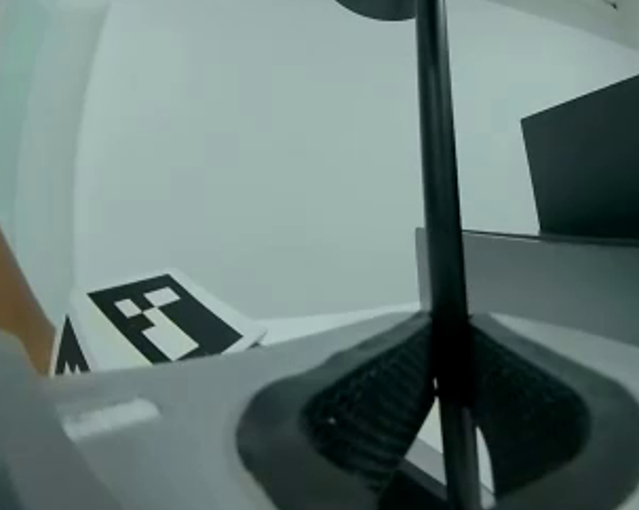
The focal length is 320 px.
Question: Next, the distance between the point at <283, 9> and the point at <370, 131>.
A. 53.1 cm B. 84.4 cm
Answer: B.

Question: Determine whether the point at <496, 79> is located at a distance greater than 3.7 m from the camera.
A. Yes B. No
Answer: B.

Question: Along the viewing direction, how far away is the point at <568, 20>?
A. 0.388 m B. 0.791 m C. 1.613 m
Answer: C.

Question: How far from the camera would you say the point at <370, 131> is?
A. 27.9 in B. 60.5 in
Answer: B.

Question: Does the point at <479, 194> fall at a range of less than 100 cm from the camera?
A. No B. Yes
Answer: A.

